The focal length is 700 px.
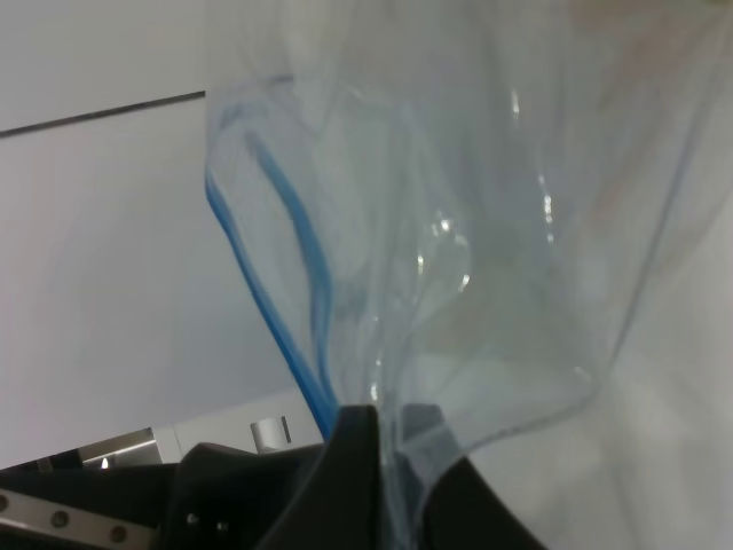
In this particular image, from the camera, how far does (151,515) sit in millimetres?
103

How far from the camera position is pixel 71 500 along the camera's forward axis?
8.9 centimetres

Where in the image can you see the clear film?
[504, 229]

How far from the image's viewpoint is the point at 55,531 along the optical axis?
3.20 inches

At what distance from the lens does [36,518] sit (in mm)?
85

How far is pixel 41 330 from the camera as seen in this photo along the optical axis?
0.346 meters

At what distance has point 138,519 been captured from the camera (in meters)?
0.098

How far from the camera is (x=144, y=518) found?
10.0cm
